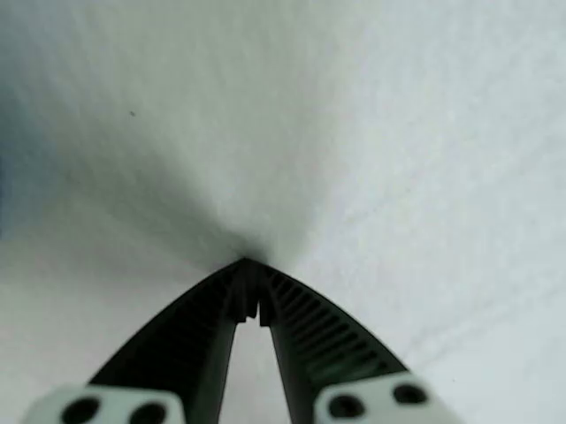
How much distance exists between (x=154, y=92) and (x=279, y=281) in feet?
0.22

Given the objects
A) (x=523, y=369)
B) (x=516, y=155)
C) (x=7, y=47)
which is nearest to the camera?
(x=7, y=47)

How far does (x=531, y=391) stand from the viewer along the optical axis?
0.660 ft

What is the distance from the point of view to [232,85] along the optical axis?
0.11 m

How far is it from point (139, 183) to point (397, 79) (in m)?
0.08

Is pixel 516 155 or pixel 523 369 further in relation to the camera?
pixel 523 369

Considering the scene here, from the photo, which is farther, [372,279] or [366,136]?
[372,279]

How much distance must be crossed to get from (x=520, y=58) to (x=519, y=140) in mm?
26

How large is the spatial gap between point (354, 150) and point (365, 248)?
39 mm

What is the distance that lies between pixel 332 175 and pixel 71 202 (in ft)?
0.28

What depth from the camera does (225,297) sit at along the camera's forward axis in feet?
0.36

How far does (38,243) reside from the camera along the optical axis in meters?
0.14

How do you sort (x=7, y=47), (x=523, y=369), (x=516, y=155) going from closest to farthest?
(x=7, y=47), (x=516, y=155), (x=523, y=369)

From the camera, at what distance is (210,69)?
4.30 inches

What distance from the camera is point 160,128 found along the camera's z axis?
117mm

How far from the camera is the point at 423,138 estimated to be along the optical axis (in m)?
0.12

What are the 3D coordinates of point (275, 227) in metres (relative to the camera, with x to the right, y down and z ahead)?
(-0.003, 0.005, 0.138)

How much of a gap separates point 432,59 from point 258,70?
4.9 centimetres

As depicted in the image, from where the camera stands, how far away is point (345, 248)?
0.14 metres

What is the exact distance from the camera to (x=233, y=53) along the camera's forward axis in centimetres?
10.7

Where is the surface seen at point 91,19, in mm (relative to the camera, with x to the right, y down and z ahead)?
(-48, -49, 101)

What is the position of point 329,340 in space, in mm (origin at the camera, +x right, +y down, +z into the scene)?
(11, 30, 92)

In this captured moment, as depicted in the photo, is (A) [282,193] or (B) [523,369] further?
(B) [523,369]
